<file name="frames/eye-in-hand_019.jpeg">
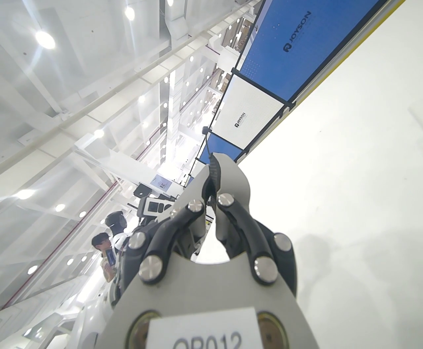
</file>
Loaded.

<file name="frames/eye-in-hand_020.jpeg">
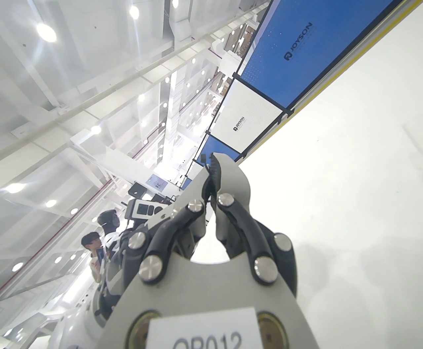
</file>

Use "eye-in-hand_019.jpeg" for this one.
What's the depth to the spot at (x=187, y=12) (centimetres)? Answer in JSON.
{"answer_cm": 768}
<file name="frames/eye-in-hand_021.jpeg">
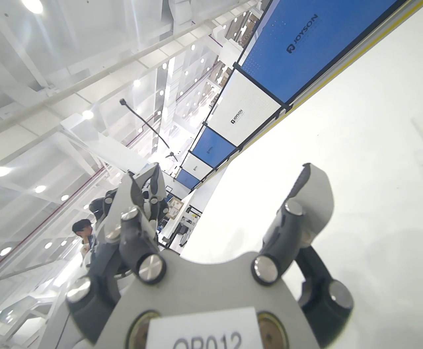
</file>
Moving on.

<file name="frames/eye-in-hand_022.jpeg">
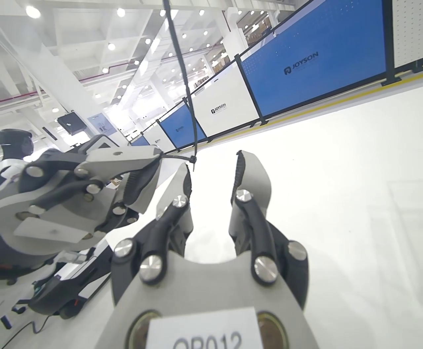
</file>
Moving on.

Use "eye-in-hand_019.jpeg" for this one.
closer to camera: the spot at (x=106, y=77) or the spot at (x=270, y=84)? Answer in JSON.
{"answer": "spot at (x=270, y=84)"}
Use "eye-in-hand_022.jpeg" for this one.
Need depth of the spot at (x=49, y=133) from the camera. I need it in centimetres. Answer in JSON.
{"answer_cm": 493}
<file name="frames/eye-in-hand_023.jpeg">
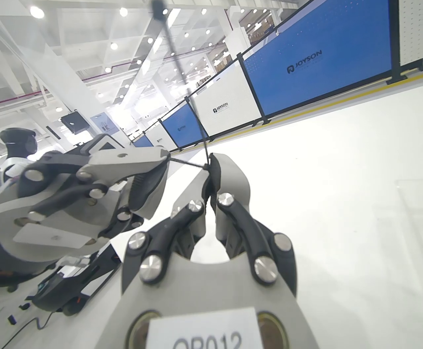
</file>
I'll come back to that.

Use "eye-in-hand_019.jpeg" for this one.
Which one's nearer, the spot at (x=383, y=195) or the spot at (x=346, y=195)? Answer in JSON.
{"answer": "spot at (x=383, y=195)"}
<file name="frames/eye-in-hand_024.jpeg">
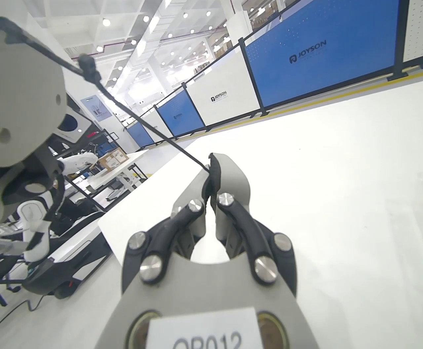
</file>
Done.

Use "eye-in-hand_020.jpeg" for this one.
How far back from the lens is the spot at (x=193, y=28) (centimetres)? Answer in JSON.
{"answer_cm": 829}
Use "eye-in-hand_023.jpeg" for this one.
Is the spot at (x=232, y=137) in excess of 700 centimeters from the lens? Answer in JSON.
{"answer": false}
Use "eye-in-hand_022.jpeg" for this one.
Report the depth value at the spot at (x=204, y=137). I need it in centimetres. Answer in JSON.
{"answer_cm": 364}
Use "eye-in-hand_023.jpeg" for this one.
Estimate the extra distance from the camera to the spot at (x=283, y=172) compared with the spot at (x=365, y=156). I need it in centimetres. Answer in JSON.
{"answer_cm": 7}
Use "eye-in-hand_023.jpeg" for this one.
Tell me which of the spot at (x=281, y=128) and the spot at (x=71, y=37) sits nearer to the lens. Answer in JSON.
{"answer": "spot at (x=281, y=128)"}
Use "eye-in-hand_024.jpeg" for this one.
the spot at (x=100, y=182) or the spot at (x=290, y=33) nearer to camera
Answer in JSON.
{"answer": "spot at (x=100, y=182)"}
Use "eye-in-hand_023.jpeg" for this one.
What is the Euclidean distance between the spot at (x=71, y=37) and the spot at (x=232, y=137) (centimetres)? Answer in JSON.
{"answer_cm": 715}
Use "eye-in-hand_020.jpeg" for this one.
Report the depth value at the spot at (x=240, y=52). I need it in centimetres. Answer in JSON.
{"answer_cm": 1017}
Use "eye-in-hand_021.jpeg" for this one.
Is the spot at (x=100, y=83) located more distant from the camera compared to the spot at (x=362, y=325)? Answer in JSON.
{"answer": true}
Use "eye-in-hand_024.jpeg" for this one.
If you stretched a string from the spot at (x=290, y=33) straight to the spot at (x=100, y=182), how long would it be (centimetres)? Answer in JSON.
{"answer_cm": 269}
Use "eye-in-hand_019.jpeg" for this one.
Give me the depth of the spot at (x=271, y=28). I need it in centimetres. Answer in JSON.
{"answer_cm": 180}
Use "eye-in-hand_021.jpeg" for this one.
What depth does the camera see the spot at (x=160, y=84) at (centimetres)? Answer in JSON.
{"answer_cm": 834}
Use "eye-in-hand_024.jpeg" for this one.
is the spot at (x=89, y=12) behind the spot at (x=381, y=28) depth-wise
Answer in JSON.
{"answer": true}
